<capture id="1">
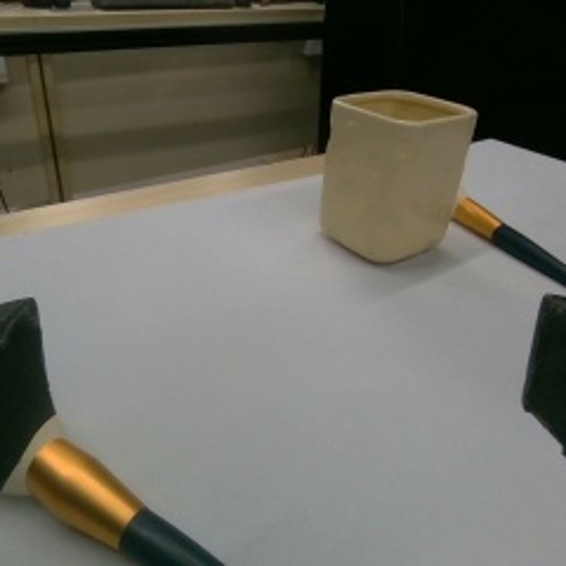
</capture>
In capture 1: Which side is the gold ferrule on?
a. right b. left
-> b.
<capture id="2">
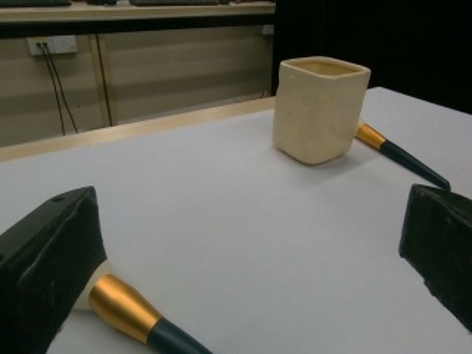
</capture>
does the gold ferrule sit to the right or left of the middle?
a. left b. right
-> a.
